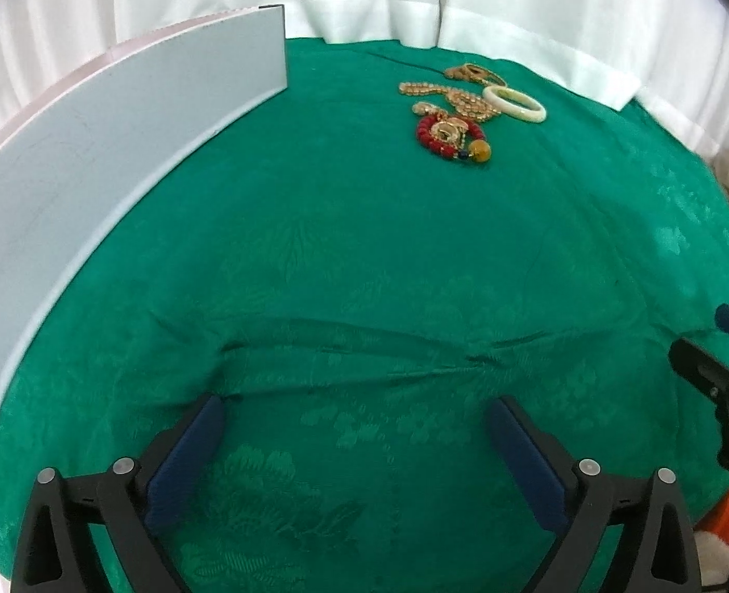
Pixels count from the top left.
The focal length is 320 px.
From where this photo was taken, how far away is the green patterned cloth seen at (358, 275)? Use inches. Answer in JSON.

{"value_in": 5.6}

